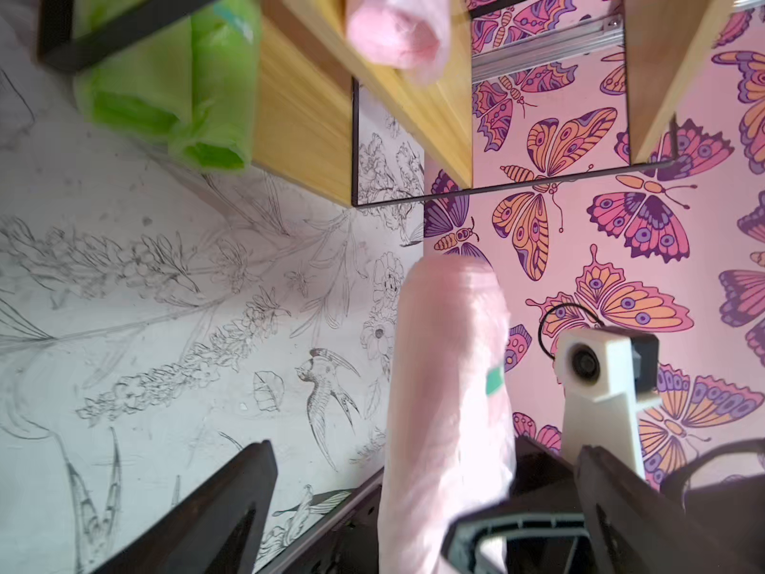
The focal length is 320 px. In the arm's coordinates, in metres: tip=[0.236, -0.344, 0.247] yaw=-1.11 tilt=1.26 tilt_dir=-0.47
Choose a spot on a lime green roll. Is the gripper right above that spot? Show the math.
Lime green roll: at (212, 142)
Spot straight below the gripper: (47, 401)
Error right in the picture ≈ 0.039 m
Error up in the picture ≈ 0.155 m
Picture right, in the arm's axes = (cos(yaw), sin(yaw)) = (cos(-1.11), sin(-1.11)) = (0.445, -0.896)
Picture up, in the arm's axes = (-sin(yaw), cos(yaw)) = (0.896, 0.445)
Move = error right * picture right + error up * picture up = 0.039 * (0.445, -0.896) + 0.155 * (0.896, 0.445) = (0.156, 0.034) m
New position = tip + move = (0.236, -0.344) + (0.156, 0.034) = (0.392, -0.310) m
Length of the move = sqrt(0.156^2 + 0.034^2) = 0.160 m
Lined up (within 0.02 m)? 0.160 >= 0.02, so no
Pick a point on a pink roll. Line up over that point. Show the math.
Pink roll: at (451, 463)
Spot straight below the gripper: (47, 401)
Error right in the picture ≈ 0.025 m
Error up in the picture ≈ -0.008 m
Picture right, in the arm's axes = (cos(yaw), sin(yaw)) = (cos(-1.11), sin(-1.11)) = (0.445, -0.896)
Picture up, in the arm's axes = (-sin(yaw), cos(yaw)) = (0.896, 0.445)
Move = error right * picture right + error up * picture up = 0.025 * (0.445, -0.896) + (-0.008) * (0.896, 0.445) = (0.004, -0.026) m
New position = tip + move = (0.236, -0.344) + (0.004, -0.026) = (0.240, -0.370) m
Length of the move = sqrt(0.004^2 + (-0.026)^2) = 0.026 m
Lined up to begin with (within 0.02 m)? 0.026 >= 0.02, so no
